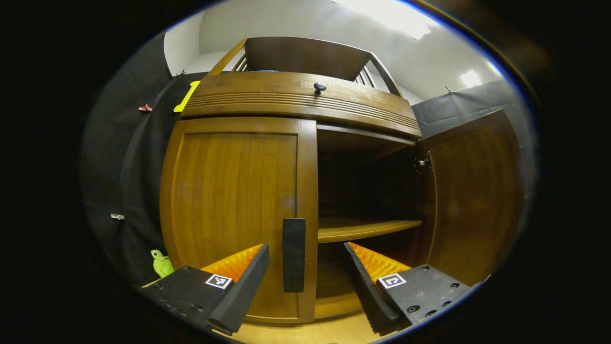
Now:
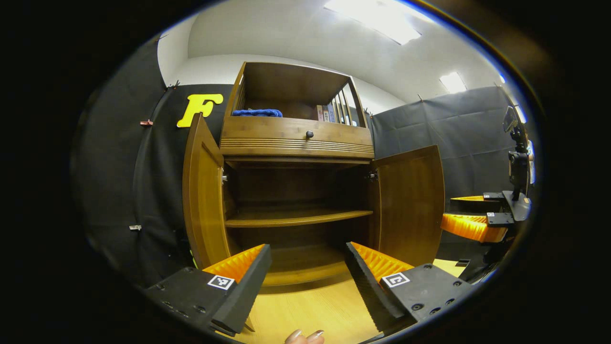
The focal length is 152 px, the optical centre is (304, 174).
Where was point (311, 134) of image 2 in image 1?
[322, 88]
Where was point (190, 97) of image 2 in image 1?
[192, 83]
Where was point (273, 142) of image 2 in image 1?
[260, 97]
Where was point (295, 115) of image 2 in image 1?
hidden
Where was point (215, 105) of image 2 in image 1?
hidden
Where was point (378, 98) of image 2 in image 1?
hidden
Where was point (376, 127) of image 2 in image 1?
hidden
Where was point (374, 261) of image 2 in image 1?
on the gripper
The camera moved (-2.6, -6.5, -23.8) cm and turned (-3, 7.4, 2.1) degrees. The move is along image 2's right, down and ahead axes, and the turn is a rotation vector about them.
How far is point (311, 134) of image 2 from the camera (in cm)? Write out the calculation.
Match in image 1: (322, 88)
Lens distortion: too large to triangulate
Depth by eye ≈ 49.6 cm
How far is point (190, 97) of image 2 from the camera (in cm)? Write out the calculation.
Match in image 1: (192, 83)
Lens distortion: too large to triangulate
Depth by eye ≈ 74.2 cm
